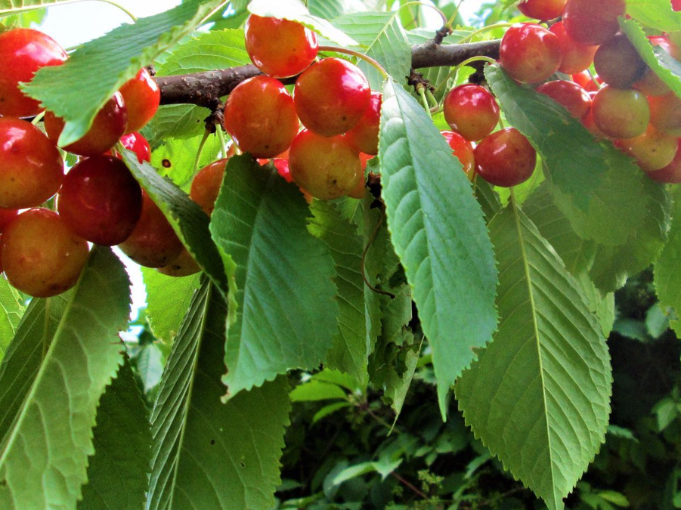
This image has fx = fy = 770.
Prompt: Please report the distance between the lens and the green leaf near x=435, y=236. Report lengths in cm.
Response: Measured from the camera, the green leaf near x=435, y=236 is 15.9 cm away.

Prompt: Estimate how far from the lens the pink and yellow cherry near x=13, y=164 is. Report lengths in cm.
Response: In this image, the depth of the pink and yellow cherry near x=13, y=164 is roughly 16.3 cm.

